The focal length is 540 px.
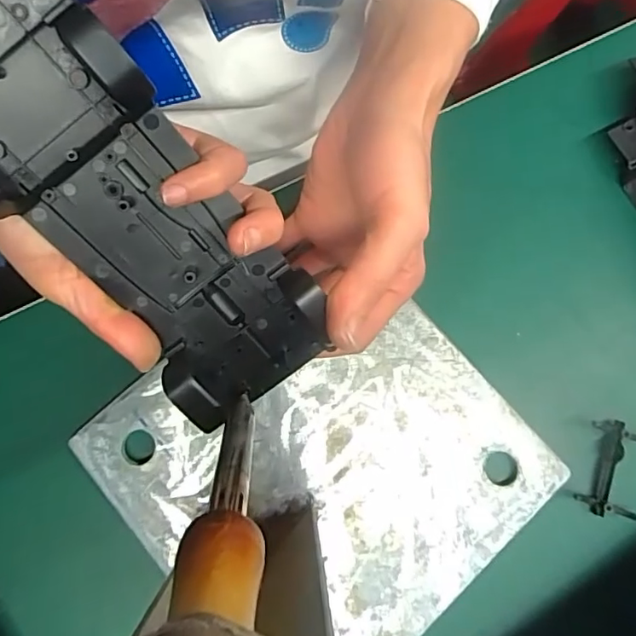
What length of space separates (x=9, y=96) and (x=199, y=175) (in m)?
0.07

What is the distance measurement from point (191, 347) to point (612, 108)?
300mm

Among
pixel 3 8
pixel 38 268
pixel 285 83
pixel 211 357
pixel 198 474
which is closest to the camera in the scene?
pixel 3 8

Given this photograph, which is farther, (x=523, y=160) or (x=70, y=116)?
(x=523, y=160)

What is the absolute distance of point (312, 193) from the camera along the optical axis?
28.7 cm

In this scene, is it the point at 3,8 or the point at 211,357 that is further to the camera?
the point at 211,357

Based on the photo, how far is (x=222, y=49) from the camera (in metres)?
0.31

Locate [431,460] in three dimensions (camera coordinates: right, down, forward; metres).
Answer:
(0.062, 0.077, 0.311)

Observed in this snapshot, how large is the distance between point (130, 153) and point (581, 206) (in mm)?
273

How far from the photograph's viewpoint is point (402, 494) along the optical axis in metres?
0.31

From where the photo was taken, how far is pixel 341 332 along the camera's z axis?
0.707 feet

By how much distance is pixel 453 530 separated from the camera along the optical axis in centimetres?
30.8

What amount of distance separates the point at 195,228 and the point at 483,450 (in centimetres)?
20.2

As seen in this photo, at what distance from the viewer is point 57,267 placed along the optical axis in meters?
0.22

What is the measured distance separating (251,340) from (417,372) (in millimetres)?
112

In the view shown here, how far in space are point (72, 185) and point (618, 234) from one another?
1.013ft

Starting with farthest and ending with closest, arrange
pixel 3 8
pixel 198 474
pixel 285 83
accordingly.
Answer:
pixel 285 83, pixel 198 474, pixel 3 8

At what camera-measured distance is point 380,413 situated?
312 mm

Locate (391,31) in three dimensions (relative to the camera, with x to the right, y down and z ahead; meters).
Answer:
(0.037, -0.145, 0.262)

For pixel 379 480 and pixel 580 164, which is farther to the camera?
pixel 580 164

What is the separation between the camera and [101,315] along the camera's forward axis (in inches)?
8.81

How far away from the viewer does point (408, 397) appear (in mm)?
315

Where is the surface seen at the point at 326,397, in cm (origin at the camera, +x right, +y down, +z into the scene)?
(0.4, 4.3, 31.2)
